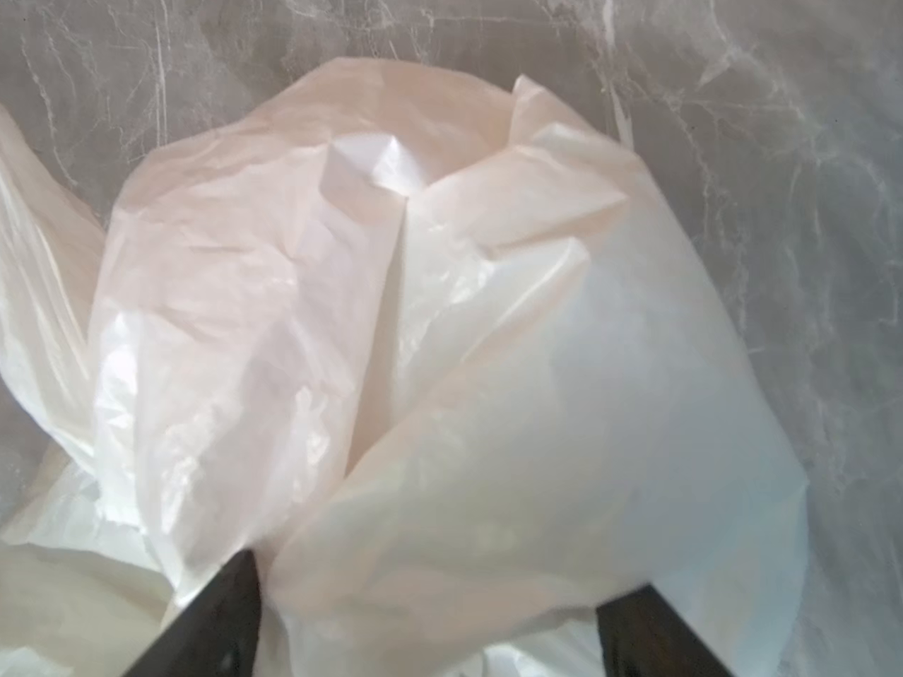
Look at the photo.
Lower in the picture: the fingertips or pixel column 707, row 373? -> the fingertips
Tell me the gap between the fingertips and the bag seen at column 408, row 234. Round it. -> around 0.06 m
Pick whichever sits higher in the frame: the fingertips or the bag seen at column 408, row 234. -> the bag seen at column 408, row 234
